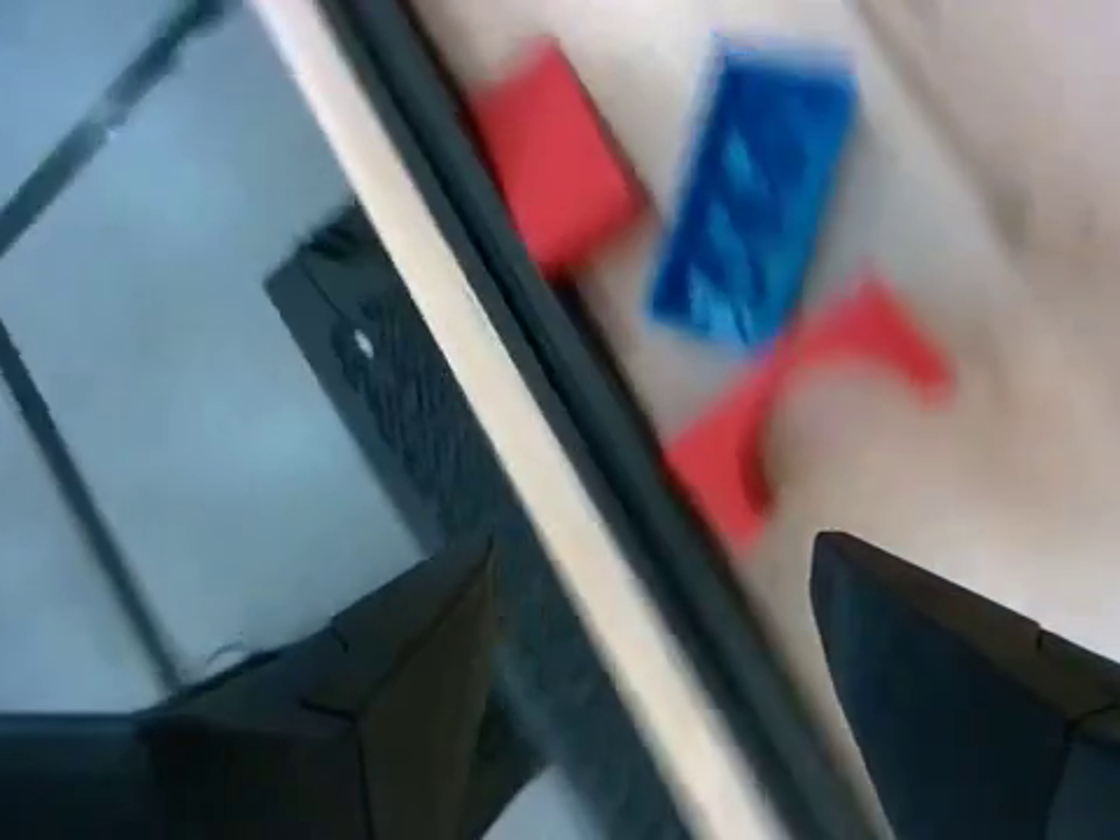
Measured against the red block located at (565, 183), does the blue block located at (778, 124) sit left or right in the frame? right
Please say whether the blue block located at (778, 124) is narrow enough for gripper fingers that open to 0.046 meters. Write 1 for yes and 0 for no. 1
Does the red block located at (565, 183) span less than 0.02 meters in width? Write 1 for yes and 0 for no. 0
